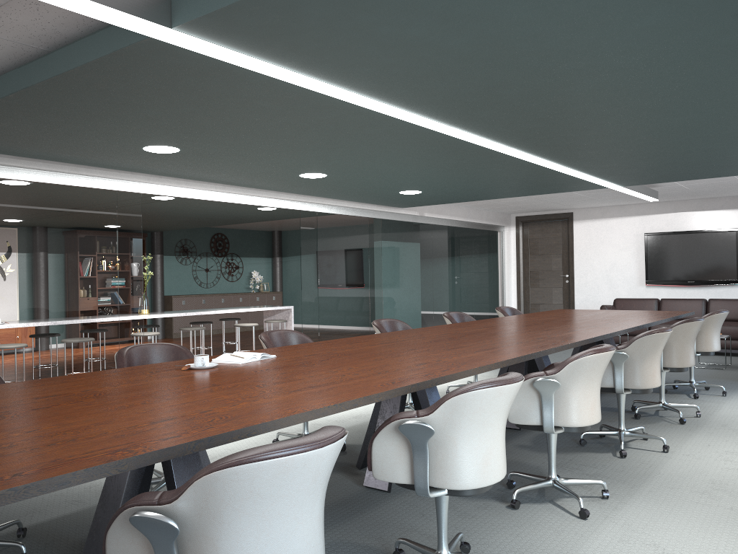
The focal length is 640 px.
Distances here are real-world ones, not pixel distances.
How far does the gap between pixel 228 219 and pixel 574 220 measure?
18.7 ft

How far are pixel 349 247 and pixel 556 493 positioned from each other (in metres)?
5.08

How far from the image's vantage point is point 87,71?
2835 mm

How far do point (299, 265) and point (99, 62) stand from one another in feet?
39.1

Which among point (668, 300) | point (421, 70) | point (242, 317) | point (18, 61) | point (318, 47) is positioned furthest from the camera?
point (242, 317)

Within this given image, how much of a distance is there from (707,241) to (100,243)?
8322mm

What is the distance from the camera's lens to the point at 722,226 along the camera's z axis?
30.9 feet

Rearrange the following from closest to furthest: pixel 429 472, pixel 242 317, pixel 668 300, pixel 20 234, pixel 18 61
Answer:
1. pixel 429 472
2. pixel 18 61
3. pixel 20 234
4. pixel 668 300
5. pixel 242 317

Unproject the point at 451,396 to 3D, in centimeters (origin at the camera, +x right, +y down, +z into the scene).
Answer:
(26, 38, 205)

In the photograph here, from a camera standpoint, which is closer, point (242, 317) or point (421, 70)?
point (421, 70)

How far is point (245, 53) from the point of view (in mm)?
2635

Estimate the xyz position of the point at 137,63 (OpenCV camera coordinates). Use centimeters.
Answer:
(-99, -91, 274)

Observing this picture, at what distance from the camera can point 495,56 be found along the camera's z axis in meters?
2.73

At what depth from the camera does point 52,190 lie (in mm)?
5013

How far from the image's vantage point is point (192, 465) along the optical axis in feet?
7.21

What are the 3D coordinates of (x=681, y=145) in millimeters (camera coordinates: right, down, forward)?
(2299, -968, 4703)

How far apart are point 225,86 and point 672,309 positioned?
7.95 metres

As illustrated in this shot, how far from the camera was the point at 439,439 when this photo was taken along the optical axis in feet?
6.88

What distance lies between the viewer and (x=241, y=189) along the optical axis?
644cm

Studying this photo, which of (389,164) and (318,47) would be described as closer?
(318,47)

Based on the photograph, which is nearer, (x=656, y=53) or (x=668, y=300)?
(x=656, y=53)

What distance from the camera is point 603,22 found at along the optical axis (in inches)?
93.8

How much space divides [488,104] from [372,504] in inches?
85.7
